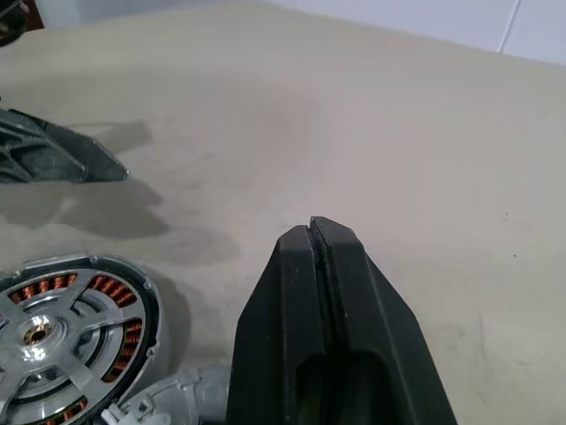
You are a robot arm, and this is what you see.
Estimate the true distance between point x=140, y=249 and point x=196, y=270.
a: 1.5 inches b: 0.9 inches
a
Estimate how far from the lens point x=531, y=8 is.
a: 39.2 inches b: 56.0 inches c: 27.5 inches d: 19.3 inches
d
Please report the distance between the lens and point x=196, y=270.
a: 8.1 inches b: 13.8 inches c: 4.8 inches
a
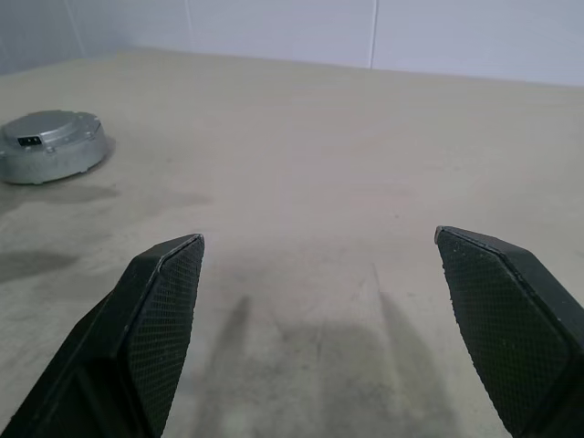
Estimate the true distance between point x=121, y=317 and point x=185, y=347.
a: 3.6 inches b: 2.4 inches c: 1.1 inches d: 1.6 inches
c
Estimate how far from the lens point x=361, y=284 is.
a: 10.9 inches b: 15.5 inches c: 7.7 inches
c
Please report the distance between the lens and point x=162, y=262.
a: 0.7 inches b: 0.3 inches c: 3.0 inches d: 1.5 inches
c
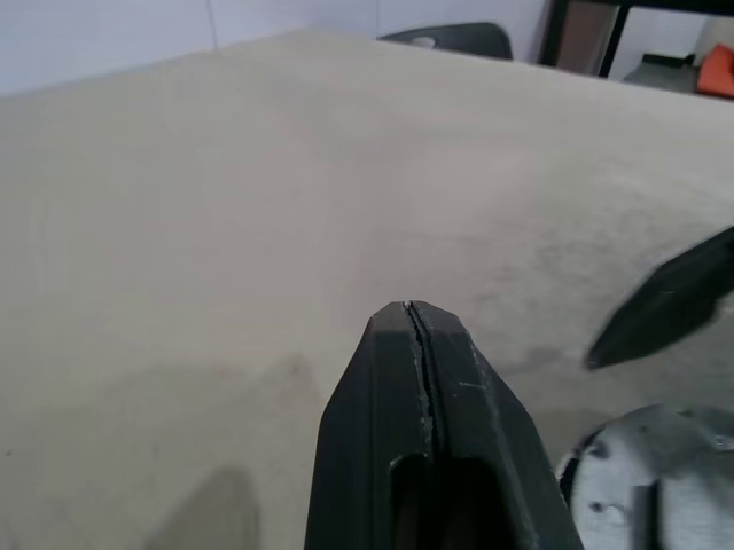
Estimate the true distance between point x=169, y=456 and point x=216, y=433.
0.7 inches
Estimate how far from the lens point x=216, y=433 is.
a: 6.3 inches b: 11.0 inches
a
Please report the distance between the lens and point x=531, y=452.
a: 1.3 inches b: 2.4 inches c: 0.7 inches
b
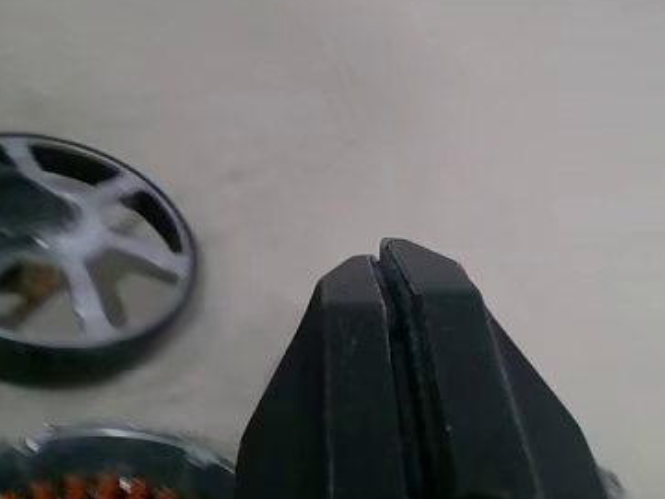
Estimate the true distance between point x=286, y=361 and point x=131, y=197.
a: 3.6 inches b: 6.2 inches c: 18.4 inches d: 10.7 inches
b
Estimate how far from the lens point x=527, y=426 is.
a: 2.6 inches b: 5.2 inches
a
Please report the distance between the lens and point x=282, y=369.
a: 2.9 inches b: 1.7 inches
a
